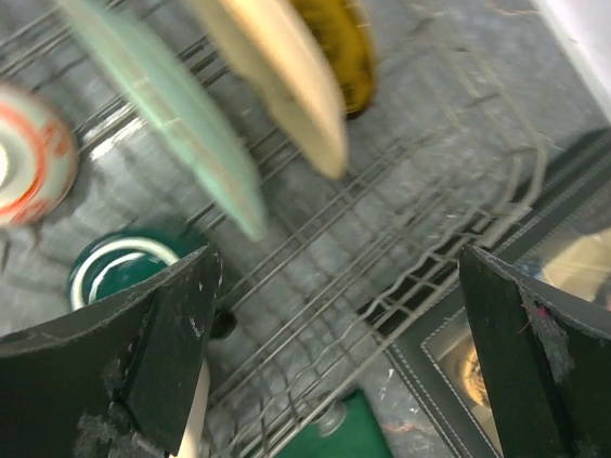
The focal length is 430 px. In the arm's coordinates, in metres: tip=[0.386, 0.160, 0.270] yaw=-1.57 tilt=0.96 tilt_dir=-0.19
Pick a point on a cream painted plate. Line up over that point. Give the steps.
Cream painted plate: at (258, 30)
Where the gripper would land: (271, 241)
Gap right in the picture ≈ -0.026 m
Gap up in the picture ≈ 0.101 m
Picture right, in the arm's axes = (cos(yaw), sin(yaw)) = (cos(-1.57), sin(-1.57)) = (0.001, -1.000)
Picture up, in the arm's axes = (-sin(yaw), cos(yaw)) = (1.000, 0.001)
Move = gap right · picture right + gap up · picture up = -0.026 · (0.001, -1.000) + 0.101 · (1.000, 0.001) = (0.101, 0.026) m
Target = tip + move = (0.386, 0.160) + (0.101, 0.026) = (0.487, 0.186) m
Length of the move = √(0.101² + 0.026²) = 0.104 m
Lined up before moving (within 0.02 m)? 0.104 ≥ 0.02, so no
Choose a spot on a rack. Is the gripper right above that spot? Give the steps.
Rack: at (444, 148)
Where the gripper would land: (271, 241)
Gap right in the picture ≈ 0.175 m
Gap up in the picture ≈ 0.092 m
Picture right, in the arm's axes = (cos(yaw), sin(yaw)) = (cos(-1.57), sin(-1.57)) = (0.001, -1.000)
Picture up, in the arm's axes = (-sin(yaw), cos(yaw)) = (1.000, 0.001)
Move = gap right · picture right + gap up · picture up = 0.175 · (0.001, -1.000) + 0.092 · (1.000, 0.001) = (0.092, -0.175) m
Target = tip + move = (0.386, 0.160) + (0.092, -0.175) = (0.478, -0.015) m
Length of the move = √(0.092² + (-0.175)²) = 0.198 m
Lined up (within 0.02 m)? 0.198 ≥ 0.02, so no
